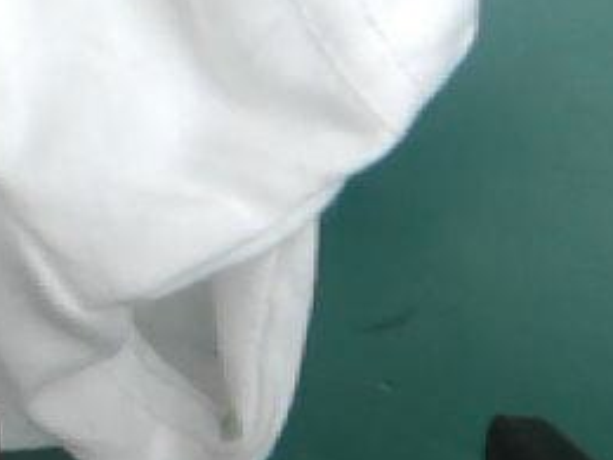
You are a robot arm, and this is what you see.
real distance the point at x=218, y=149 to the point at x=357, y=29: 2.3 centimetres
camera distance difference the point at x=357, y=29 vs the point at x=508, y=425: 2.6 centimetres
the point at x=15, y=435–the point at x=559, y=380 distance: 8.5 centimetres
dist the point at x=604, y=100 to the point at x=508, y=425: 7.1 centimetres
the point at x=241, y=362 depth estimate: 16.8 centimetres
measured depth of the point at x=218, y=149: 14.8 centimetres
